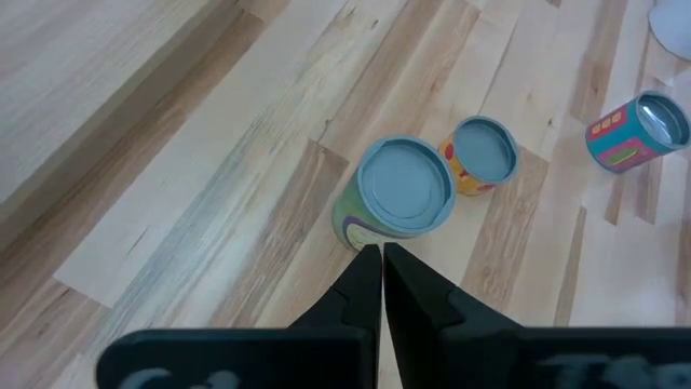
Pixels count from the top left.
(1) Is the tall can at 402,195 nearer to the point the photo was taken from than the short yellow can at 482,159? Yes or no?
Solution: Yes
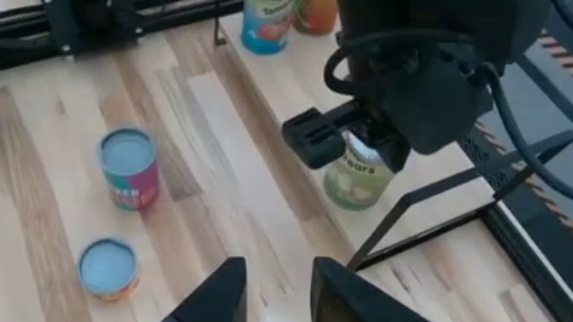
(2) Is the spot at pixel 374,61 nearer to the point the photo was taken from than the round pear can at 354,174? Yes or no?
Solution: Yes
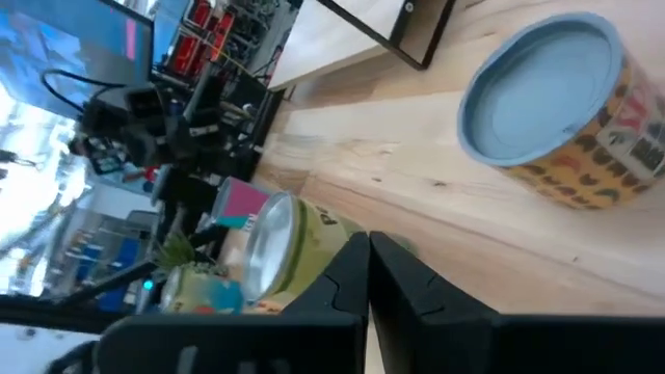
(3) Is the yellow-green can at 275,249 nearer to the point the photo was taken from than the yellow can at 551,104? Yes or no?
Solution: No
